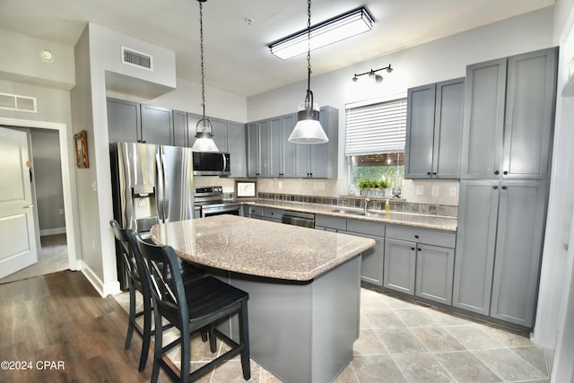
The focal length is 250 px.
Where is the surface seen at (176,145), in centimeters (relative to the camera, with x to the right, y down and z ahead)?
(-171, -71, 382)

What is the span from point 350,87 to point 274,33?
1367 mm

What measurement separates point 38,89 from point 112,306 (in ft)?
9.36

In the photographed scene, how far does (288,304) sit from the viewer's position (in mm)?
1477

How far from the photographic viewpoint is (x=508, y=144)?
6.89 feet

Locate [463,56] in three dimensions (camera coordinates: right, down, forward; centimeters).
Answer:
(192, -147, 270)

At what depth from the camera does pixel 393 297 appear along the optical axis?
2779 millimetres

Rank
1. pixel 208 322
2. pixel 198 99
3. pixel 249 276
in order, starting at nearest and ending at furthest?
1. pixel 208 322
2. pixel 249 276
3. pixel 198 99

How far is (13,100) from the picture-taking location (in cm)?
294

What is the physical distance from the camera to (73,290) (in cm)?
296

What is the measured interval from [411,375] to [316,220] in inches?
74.9

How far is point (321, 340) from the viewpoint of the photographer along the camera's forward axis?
147cm

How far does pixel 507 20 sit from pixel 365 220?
95.1 inches

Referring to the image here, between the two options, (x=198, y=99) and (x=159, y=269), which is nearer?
(x=159, y=269)

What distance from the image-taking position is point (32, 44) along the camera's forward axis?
283 centimetres

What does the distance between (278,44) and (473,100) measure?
211 centimetres

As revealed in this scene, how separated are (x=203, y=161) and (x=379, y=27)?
9.70 ft

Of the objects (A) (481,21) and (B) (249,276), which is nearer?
(B) (249,276)

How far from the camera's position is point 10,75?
9.15 ft

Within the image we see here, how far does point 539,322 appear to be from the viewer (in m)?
1.96

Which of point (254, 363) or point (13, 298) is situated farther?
point (13, 298)

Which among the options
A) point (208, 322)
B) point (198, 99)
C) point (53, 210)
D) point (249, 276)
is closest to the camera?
point (208, 322)

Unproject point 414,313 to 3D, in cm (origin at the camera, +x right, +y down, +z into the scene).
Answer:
(127, 121, 245)
